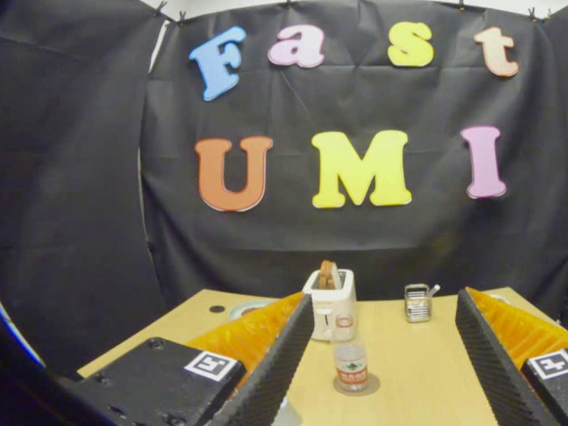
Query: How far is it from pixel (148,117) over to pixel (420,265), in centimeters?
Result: 130.6 cm
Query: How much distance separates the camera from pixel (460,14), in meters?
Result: 0.820 m
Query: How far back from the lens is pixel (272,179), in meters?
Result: 1.059 m
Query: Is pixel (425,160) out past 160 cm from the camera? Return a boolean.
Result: false
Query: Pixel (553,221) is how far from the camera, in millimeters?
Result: 782 mm
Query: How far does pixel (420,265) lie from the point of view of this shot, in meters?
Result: 0.940 m
